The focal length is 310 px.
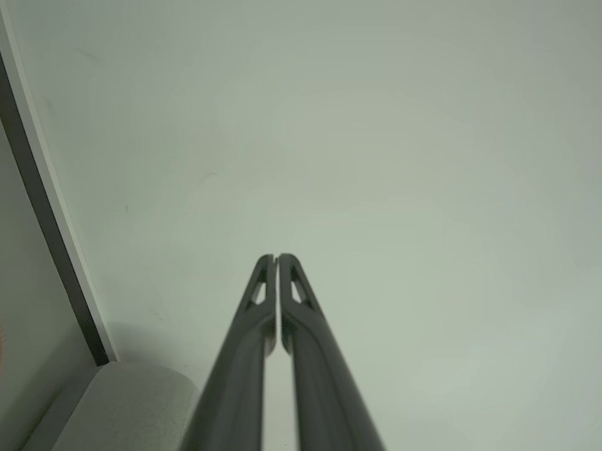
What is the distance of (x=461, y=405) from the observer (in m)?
0.955

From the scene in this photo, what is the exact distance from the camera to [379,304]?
760 millimetres

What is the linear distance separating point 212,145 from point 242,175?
78mm

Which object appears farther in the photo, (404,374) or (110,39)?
(404,374)

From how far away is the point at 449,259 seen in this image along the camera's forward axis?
2.343ft

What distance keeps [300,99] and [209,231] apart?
1.041 ft

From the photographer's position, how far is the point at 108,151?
0.550 metres

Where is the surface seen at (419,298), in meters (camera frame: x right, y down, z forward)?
(0.286, 0.177, 0.759)

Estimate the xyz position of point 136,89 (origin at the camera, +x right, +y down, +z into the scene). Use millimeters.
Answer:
(-284, -237, 509)

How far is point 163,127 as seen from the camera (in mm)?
540

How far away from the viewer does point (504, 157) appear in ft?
2.026

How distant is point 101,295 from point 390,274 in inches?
27.45

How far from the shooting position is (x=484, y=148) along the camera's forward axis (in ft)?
1.986

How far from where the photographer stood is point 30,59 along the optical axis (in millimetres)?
471

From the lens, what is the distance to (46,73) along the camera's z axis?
0.483 meters

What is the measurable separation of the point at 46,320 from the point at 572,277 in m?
1.221

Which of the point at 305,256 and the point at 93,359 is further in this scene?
the point at 93,359

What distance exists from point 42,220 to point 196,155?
37.4 cm

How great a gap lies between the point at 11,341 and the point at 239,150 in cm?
57.9

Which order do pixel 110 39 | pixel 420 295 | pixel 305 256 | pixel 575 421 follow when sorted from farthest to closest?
pixel 575 421 > pixel 420 295 > pixel 305 256 > pixel 110 39

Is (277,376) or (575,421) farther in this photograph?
(575,421)

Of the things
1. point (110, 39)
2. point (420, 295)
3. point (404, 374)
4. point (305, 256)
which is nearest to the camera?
point (110, 39)

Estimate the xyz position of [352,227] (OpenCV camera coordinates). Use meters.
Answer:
(0.107, 0.005, 0.661)
